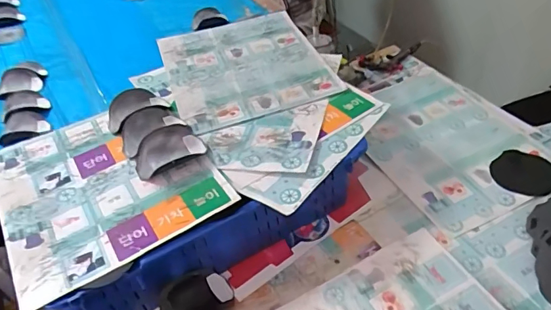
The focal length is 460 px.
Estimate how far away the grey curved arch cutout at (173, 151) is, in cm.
94.6
